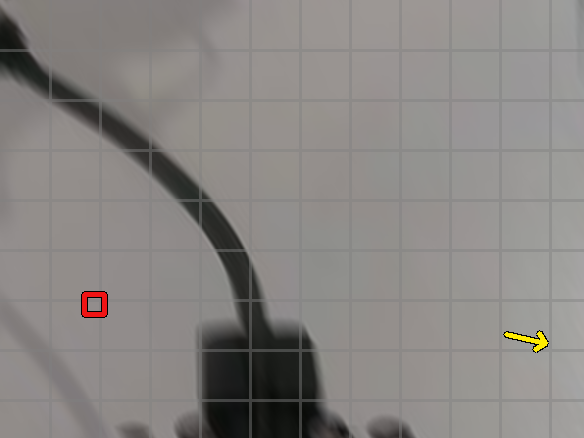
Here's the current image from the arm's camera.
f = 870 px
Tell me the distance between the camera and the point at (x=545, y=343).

24.4 cm

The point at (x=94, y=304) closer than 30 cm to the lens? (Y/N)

Y

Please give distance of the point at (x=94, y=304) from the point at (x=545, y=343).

13.1 cm

